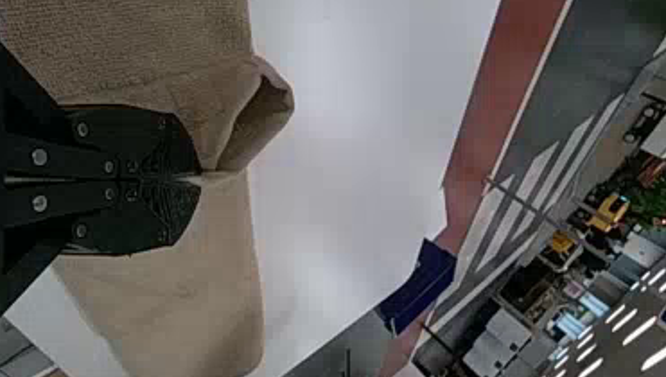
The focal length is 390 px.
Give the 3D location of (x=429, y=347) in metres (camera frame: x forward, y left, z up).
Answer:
(6.355, -1.572, -2.578)

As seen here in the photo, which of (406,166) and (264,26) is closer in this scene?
(264,26)

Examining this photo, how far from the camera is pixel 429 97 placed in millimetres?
511

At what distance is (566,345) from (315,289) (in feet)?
33.410

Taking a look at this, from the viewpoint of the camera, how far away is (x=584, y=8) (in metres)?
2.837

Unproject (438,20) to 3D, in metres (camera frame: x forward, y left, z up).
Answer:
(0.428, -0.118, 0.187)

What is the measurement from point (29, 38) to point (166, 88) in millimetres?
83

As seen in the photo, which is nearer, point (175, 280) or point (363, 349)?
point (175, 280)

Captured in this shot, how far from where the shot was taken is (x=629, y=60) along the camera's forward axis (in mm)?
4352

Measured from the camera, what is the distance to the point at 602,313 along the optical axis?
8.831 m

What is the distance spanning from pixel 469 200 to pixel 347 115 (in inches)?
136.31

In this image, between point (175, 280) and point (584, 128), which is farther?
point (584, 128)

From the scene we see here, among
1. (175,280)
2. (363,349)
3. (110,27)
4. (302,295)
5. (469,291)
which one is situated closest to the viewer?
(110,27)

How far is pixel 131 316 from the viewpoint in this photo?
0.377 meters

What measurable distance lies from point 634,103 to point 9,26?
7.367 m

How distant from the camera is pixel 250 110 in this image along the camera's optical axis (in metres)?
0.317

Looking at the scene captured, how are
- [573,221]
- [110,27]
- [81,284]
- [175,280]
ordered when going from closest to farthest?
[110,27] → [81,284] → [175,280] → [573,221]

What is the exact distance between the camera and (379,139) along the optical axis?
1.608ft

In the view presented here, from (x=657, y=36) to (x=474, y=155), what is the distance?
347.1 cm

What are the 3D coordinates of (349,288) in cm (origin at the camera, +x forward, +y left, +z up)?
(71.4, -2.9, -18.1)

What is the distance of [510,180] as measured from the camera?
406.7cm

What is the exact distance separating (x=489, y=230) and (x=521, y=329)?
393.7 cm

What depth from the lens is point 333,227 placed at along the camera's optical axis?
54.3 centimetres
